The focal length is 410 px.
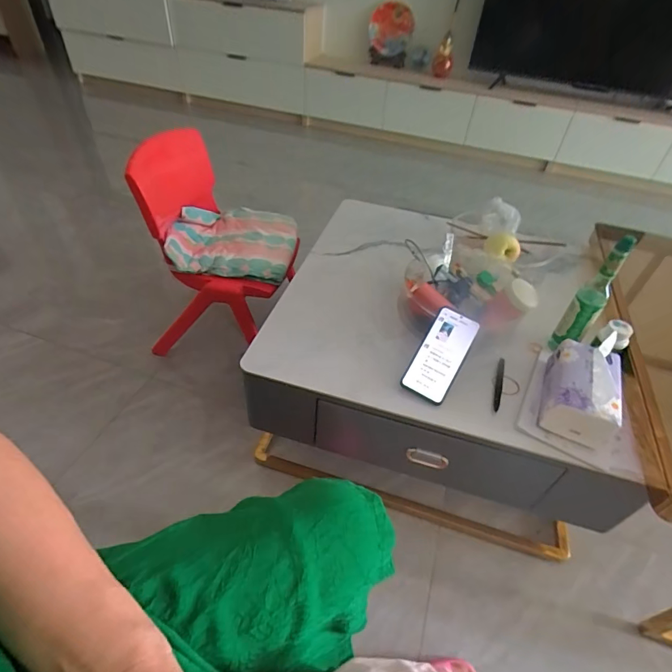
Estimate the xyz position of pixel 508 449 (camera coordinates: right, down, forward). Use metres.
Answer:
(0.274, 0.180, 0.655)

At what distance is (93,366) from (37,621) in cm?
99.3

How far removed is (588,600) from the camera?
2.633 feet

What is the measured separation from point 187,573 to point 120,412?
2.631 ft

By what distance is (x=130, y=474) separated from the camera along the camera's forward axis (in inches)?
36.61

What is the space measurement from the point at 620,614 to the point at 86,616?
3.145 feet

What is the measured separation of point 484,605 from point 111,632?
74.5 centimetres

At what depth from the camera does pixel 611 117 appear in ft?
7.427

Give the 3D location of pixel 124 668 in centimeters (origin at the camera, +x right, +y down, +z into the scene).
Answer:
(-12.5, 19.8, 24.4)

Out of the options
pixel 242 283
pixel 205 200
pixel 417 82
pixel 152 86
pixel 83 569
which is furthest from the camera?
pixel 152 86

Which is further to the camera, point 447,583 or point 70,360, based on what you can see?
point 70,360

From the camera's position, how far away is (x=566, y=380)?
25.24 inches

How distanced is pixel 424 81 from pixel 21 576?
95.00 inches

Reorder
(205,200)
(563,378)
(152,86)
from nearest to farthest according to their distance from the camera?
(563,378) → (205,200) → (152,86)

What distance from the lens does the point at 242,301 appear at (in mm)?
984

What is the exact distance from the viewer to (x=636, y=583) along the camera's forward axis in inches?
33.29

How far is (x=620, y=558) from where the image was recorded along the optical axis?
2.890ft

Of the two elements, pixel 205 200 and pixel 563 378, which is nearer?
pixel 563 378

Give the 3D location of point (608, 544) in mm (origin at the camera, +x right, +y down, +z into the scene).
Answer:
(595, 455, 899)

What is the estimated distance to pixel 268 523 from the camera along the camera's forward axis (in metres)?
0.399

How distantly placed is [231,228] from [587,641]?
1179mm

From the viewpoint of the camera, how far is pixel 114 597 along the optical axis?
0.269 metres

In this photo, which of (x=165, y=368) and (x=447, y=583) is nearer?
(x=447, y=583)
